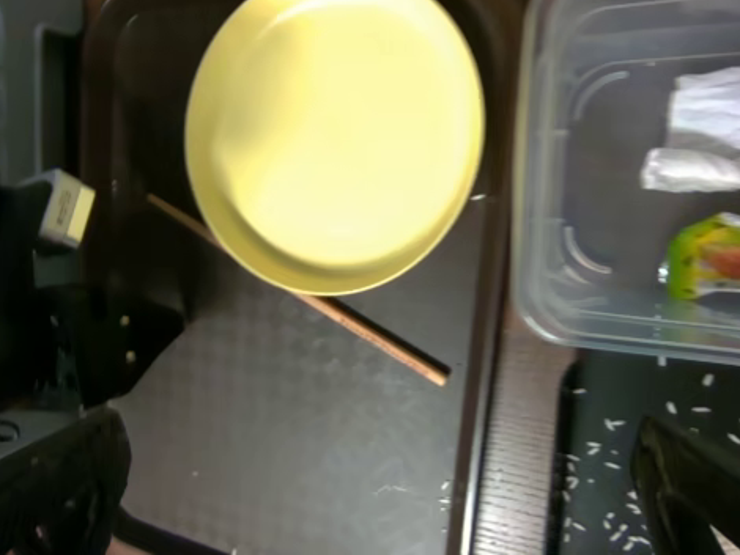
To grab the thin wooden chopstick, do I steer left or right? Left.
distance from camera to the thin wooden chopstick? 12.7 inches.
